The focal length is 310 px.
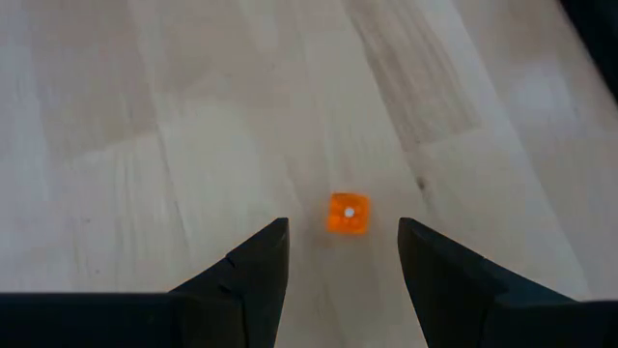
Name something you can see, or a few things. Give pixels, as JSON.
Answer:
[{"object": "tiny clear-orange die", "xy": [349, 213]}]

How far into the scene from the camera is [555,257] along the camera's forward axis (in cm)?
13.9

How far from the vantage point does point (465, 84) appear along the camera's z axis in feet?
0.51

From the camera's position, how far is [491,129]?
15.2cm

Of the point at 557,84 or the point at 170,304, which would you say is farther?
the point at 557,84

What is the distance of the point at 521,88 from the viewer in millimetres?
157

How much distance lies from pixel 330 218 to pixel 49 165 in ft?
0.43

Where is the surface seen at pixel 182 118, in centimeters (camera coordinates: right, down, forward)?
(-6.3, -2.9, 15.0)

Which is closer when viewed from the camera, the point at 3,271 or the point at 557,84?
the point at 3,271

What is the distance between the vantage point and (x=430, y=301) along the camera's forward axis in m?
0.08

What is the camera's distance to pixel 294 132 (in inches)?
5.87

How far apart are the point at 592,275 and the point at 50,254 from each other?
24.0 cm

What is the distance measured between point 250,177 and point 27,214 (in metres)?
0.10

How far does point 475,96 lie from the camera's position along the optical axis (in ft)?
0.51

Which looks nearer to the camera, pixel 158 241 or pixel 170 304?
pixel 170 304

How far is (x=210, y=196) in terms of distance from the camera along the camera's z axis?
14.2 centimetres

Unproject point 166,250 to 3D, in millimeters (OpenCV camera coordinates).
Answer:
(-64, 32, 136)

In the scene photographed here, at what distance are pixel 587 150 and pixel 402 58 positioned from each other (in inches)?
3.96
